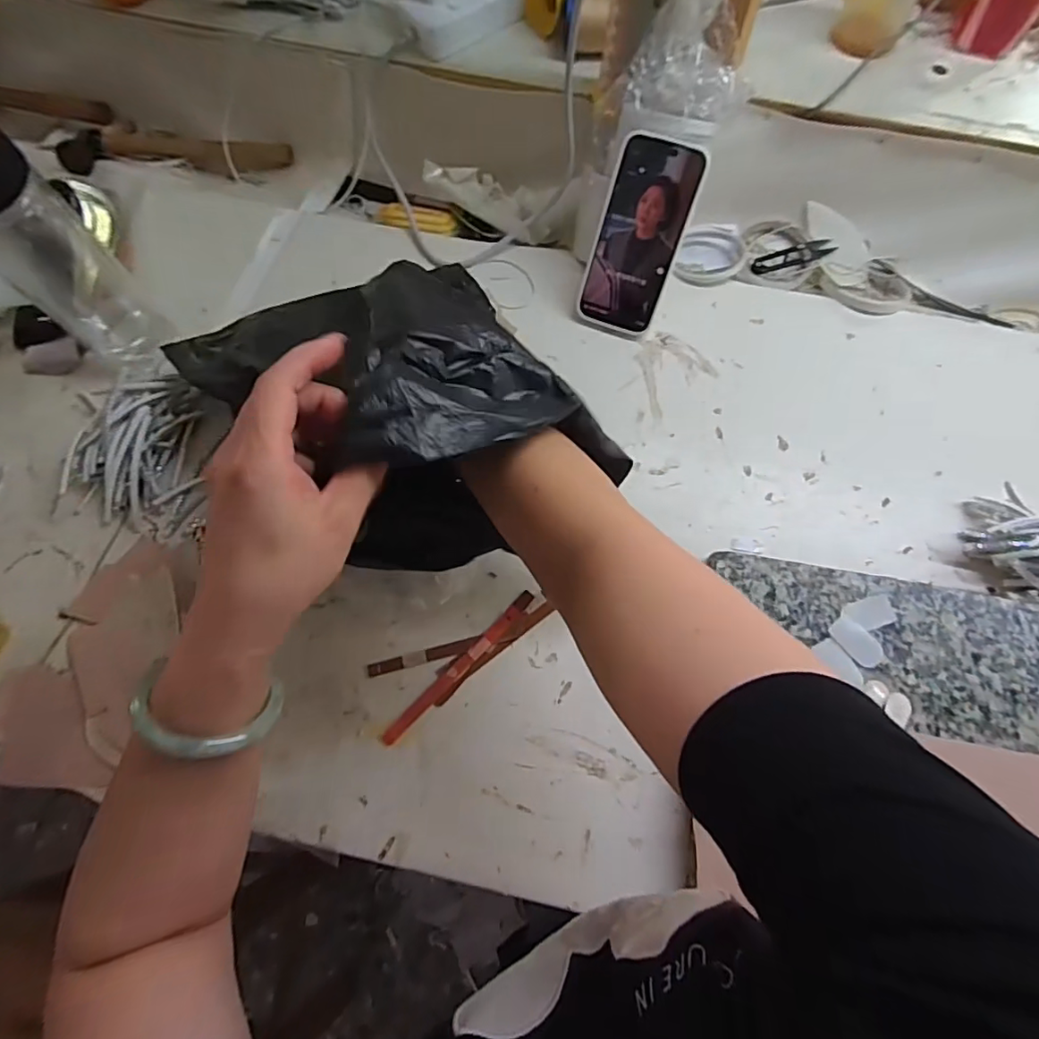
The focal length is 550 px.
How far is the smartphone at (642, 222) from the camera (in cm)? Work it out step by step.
Edges: (670, 138), (602, 329)
Actual span parallel to the image plane: about 19.6 cm
Span in pixels = sqrt((670 - 602)^2 + (329 - 138)^2) = 203 px
Distance = focal length * actual span / span in pixels = 550 * 19.6 / 203 = 53.1 cm
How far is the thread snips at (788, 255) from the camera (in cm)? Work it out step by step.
Edges: (751, 272), (834, 245)
Actual span parallel to the image plane: about 9.8 cm
Span in pixels = sqrt((834 - 751)^2 + (272 - 245)^2) = 87 px
Distance = focal length * actual span / span in pixels = 550 * 9.8 / 87 = 62.0 cm
